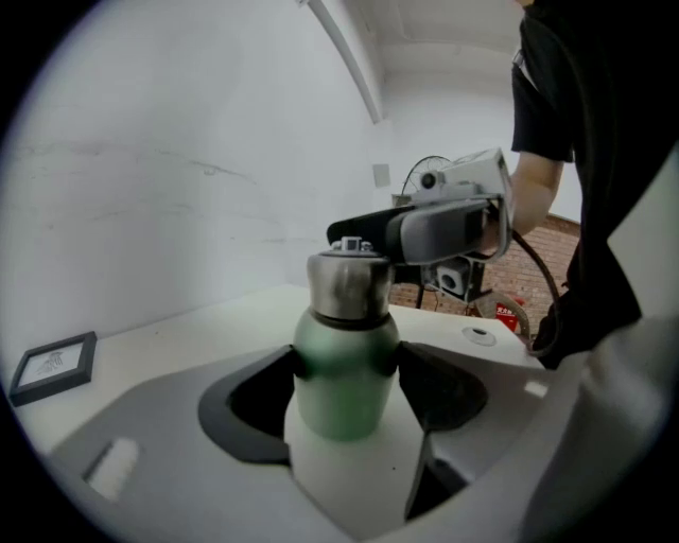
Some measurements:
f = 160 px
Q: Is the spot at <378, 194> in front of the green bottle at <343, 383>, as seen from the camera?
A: No
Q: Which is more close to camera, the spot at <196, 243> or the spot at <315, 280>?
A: The spot at <315, 280>
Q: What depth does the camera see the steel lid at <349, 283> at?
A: 3.3 in
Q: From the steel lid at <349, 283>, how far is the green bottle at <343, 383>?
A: 2.5 in
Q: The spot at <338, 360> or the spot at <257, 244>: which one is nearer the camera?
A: The spot at <338, 360>
